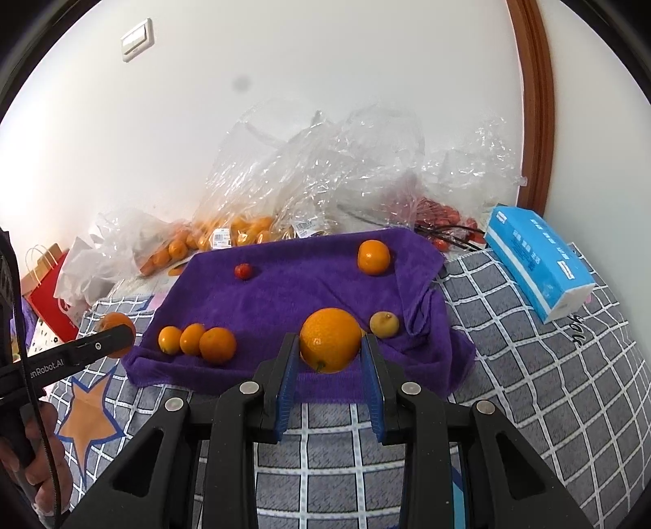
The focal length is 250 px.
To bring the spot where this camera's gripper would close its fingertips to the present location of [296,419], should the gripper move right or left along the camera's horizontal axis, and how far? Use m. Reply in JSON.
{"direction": "left", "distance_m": 0.030}

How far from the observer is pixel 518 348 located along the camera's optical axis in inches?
7.21

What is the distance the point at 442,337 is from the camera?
0.626ft

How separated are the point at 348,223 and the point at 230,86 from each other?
0.338m

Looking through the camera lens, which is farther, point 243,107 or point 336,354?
point 243,107

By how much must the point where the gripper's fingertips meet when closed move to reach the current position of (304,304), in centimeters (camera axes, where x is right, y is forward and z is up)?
(-3.1, 15.9, 0.5)

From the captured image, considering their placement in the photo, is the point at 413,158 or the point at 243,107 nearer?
the point at 413,158

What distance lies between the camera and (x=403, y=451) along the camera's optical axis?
15.2 cm

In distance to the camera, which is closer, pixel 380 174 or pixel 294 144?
pixel 380 174

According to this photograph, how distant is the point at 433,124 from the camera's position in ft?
1.221

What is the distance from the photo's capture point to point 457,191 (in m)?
0.358

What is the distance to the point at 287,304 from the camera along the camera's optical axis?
11.52 inches

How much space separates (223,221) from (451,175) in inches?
15.94

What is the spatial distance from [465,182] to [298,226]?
0.285m

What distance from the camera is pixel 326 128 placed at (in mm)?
379

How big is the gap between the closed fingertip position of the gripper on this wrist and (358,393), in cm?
8.2

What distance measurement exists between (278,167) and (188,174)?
0.217m

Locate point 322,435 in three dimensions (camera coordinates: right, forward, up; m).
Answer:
(-0.007, 0.174, -0.128)

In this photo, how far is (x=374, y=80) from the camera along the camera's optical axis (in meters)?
0.330

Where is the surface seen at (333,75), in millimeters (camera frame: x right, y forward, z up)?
(5, 326, 344)

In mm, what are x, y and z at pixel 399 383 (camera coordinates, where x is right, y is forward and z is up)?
(25, 81, -38)

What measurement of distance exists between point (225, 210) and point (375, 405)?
413 millimetres

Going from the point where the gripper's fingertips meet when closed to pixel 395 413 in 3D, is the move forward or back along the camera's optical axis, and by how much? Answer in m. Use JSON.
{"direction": "back", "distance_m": 0.059}

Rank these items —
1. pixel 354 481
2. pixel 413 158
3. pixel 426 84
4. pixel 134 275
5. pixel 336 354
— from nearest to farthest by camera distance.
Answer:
1. pixel 336 354
2. pixel 354 481
3. pixel 413 158
4. pixel 426 84
5. pixel 134 275

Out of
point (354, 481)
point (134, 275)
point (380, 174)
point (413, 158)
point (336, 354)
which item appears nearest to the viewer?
point (336, 354)

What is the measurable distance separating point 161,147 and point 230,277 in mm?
346

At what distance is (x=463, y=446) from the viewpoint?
0.197 ft
